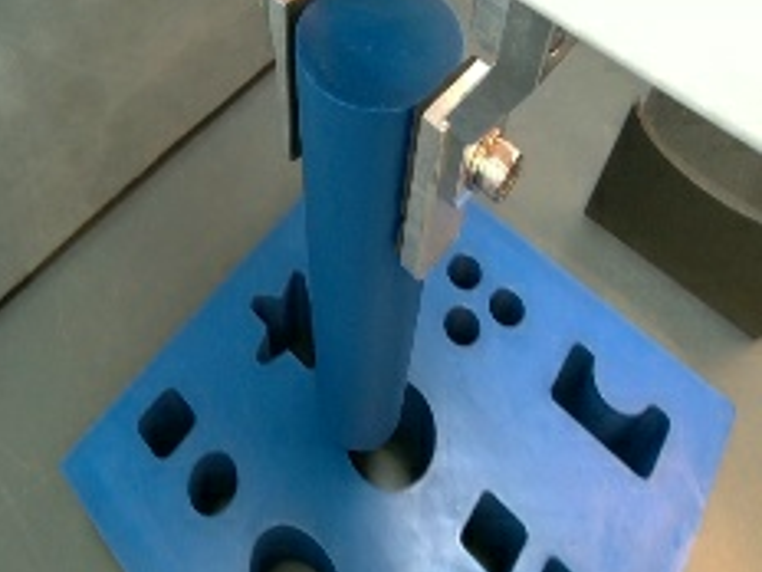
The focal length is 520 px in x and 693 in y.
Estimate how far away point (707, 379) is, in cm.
31.1
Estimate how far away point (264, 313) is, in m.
0.29
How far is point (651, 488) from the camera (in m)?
0.23
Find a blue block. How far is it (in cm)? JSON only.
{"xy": [540, 547], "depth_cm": 22.0}
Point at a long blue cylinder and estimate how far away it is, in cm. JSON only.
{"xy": [369, 50], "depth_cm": 12.2}
